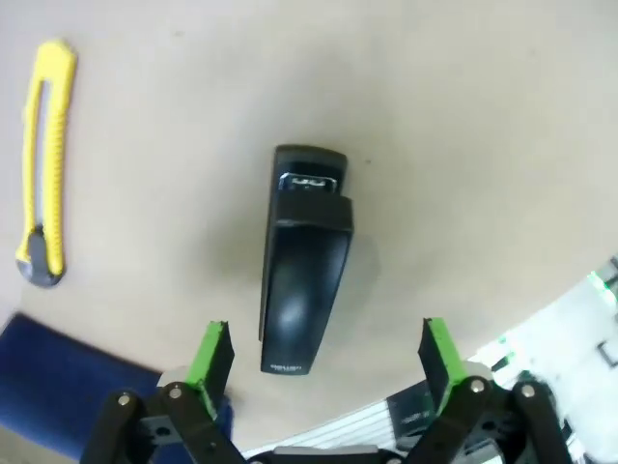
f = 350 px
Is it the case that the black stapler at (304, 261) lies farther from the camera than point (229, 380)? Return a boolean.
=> false
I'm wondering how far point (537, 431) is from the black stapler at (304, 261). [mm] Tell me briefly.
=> Estimated: 94 mm.
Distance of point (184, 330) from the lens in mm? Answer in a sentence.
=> I'd estimate 206 mm.
